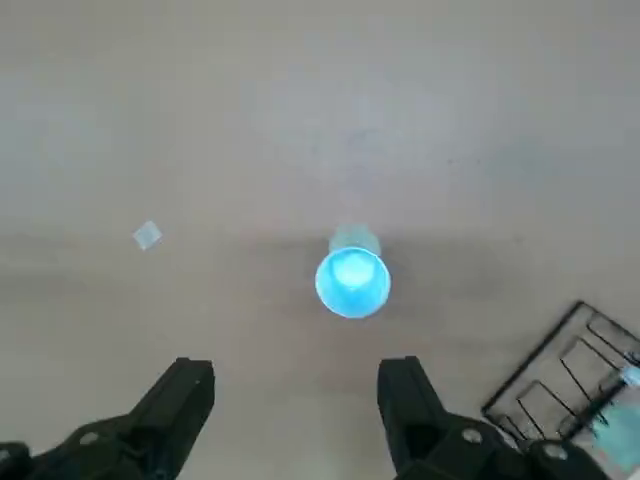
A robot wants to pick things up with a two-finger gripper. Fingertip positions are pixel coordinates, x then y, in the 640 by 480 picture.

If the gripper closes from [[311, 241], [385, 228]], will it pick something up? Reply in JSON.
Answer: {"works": false, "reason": "misses"}

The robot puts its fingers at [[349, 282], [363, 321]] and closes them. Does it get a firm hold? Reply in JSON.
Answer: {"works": true}

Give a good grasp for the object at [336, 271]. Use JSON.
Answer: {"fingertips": [[311, 268], [381, 308]]}

